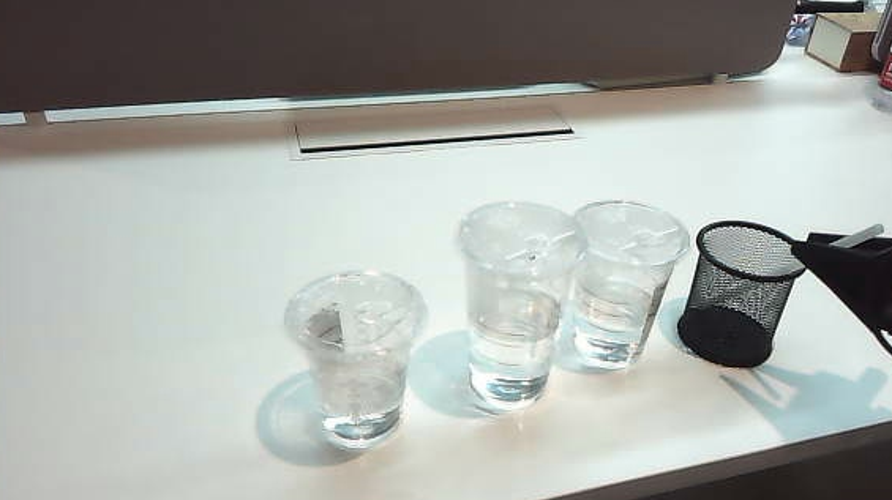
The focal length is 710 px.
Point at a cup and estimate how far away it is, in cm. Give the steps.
Position in the image: (354, 320)
Edges: (340, 273), (395, 427)
Size in the image = √((395 − 340)² + (427 − 273)²) = 164 px
True size ≈ 12.3 cm
Depth = focal length × true size / size in the image = 710 × 12.3 / 164 = 53.2 cm
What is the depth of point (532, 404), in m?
0.578
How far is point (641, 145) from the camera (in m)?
0.993
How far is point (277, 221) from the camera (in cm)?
77.9
